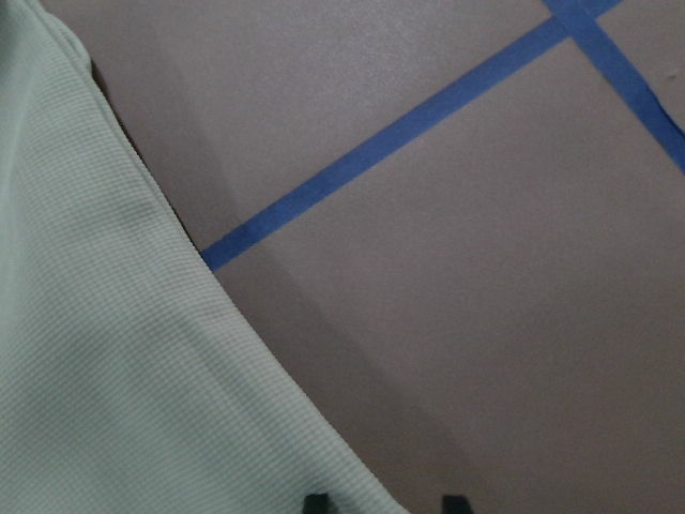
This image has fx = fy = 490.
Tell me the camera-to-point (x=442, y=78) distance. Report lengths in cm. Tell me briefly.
The distance from the camera to point (x=442, y=78) is 18.6 cm.

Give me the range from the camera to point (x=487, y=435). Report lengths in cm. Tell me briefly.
Point (x=487, y=435) has a depth from the camera of 16.5 cm.

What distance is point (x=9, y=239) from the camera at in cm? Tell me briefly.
Point (x=9, y=239) has a depth from the camera of 18.5 cm.

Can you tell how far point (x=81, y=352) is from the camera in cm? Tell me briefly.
The camera is separated from point (x=81, y=352) by 16.7 cm.

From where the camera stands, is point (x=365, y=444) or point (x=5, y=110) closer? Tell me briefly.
Between point (x=365, y=444) and point (x=5, y=110), the lens is nearest to point (x=365, y=444).

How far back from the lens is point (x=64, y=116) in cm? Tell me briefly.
The distance from the camera to point (x=64, y=116) is 18.9 cm.

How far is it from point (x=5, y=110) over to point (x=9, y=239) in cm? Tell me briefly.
Straight-line distance, point (x=5, y=110) to point (x=9, y=239): 6.0 cm.

